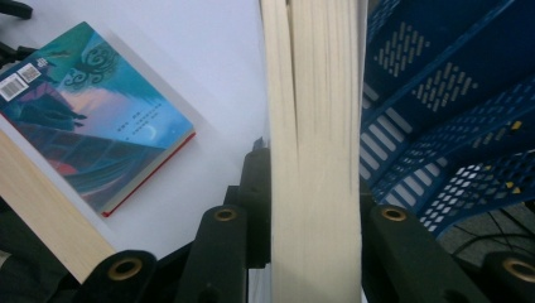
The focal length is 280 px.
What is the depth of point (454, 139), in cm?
32.2
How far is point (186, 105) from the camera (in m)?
0.445
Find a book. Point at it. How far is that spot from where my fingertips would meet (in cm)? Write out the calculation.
Where the fingertips would meet: pixel (288, 167), depth ≈ 11.2 cm
Book: pixel (82, 105), depth ≈ 38.2 cm
Forward = object depth - fingertip depth = 38.2 - 11.2 = 27.0 cm
Right of the fingertips ≈ -26.7 cm
Down from the fingertips ≈ -7.1 cm
Distance = √(forward² + right² + down²) = √(27.0² + (-26.7)² + (-7.1)²) = 38.6 cm
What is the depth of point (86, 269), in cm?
38.5
